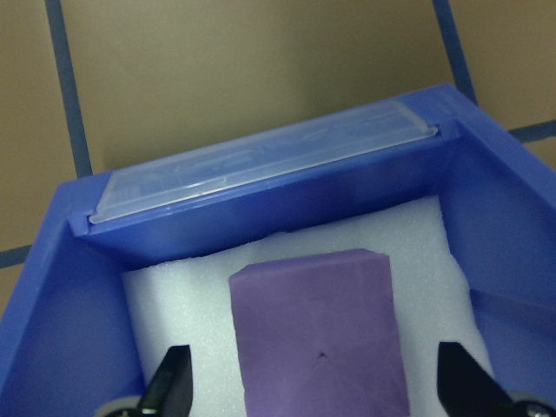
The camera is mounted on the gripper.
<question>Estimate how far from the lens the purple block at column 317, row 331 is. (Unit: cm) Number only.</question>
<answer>14</answer>
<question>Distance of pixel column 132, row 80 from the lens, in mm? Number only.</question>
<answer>254</answer>
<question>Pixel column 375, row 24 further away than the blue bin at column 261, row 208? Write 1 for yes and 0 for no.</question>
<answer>1</answer>
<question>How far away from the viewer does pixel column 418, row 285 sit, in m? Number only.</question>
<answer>0.20</answer>
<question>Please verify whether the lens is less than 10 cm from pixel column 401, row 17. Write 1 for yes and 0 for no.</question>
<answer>0</answer>
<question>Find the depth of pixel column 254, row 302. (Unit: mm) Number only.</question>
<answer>146</answer>
